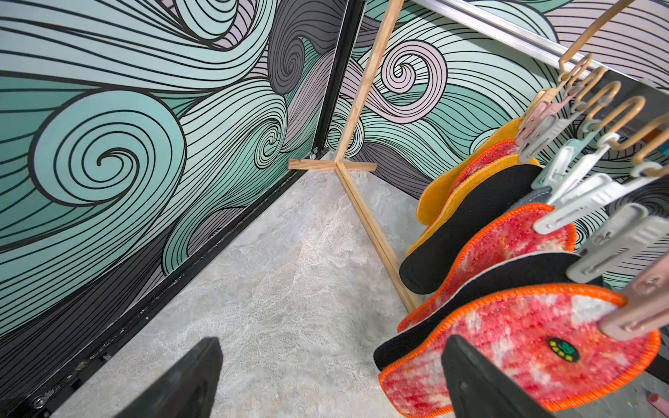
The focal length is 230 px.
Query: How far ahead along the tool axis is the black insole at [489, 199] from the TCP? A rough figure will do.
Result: 16 cm.
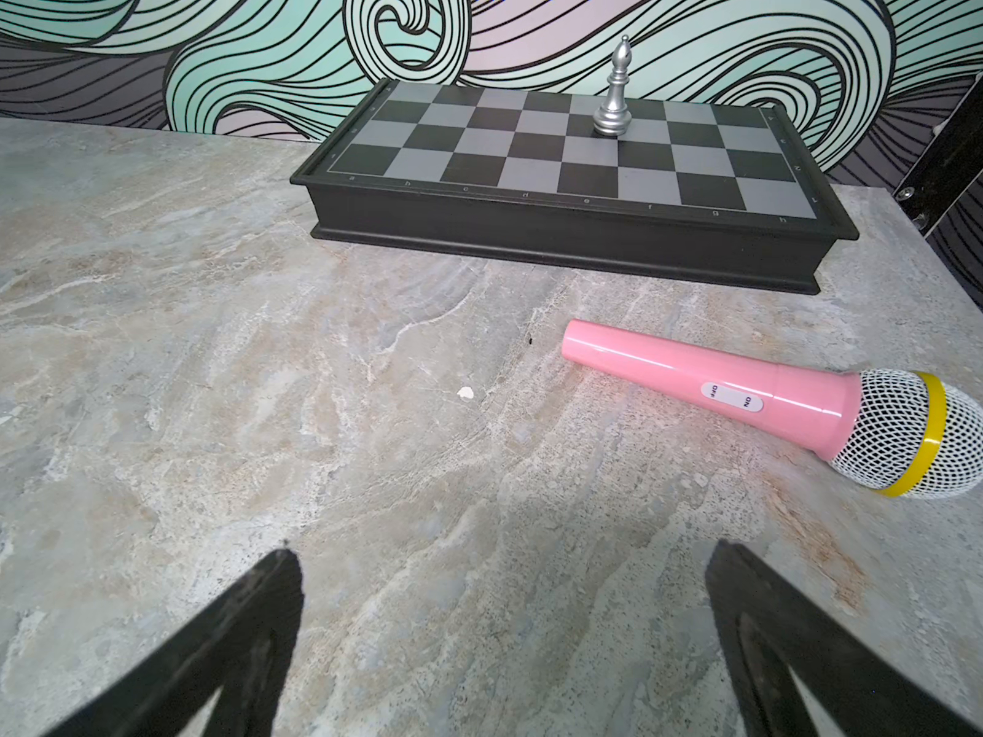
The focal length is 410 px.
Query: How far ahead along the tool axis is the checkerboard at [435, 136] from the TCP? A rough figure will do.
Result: 30 cm.
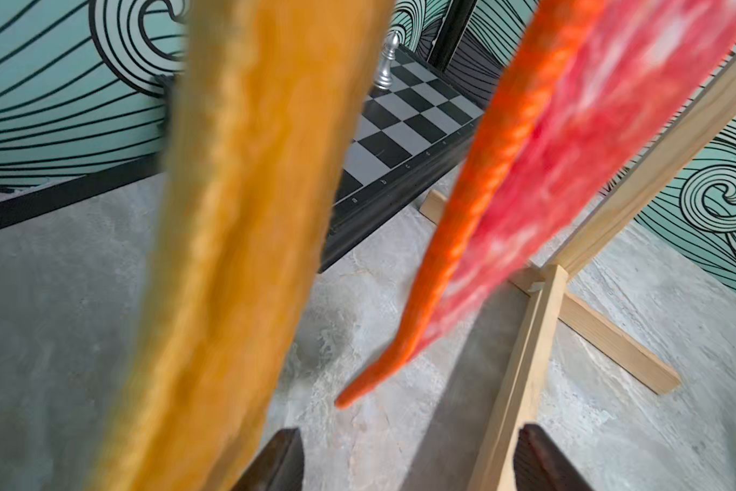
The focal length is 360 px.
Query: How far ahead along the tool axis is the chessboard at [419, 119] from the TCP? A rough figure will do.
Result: 35 cm.
